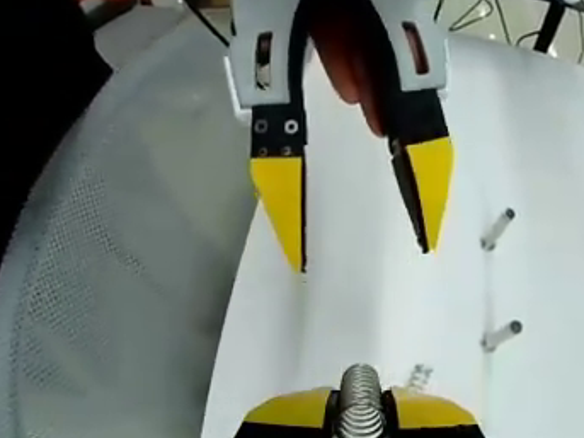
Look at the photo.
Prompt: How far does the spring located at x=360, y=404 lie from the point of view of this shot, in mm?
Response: 101 mm.

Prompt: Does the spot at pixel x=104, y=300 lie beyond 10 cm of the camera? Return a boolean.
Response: True

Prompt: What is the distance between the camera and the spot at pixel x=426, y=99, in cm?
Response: 13.4 cm.

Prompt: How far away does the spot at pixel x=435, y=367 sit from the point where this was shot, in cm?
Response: 26.1 cm.

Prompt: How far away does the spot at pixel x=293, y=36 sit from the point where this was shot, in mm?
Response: 137 mm.

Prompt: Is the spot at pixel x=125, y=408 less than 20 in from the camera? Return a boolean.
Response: True

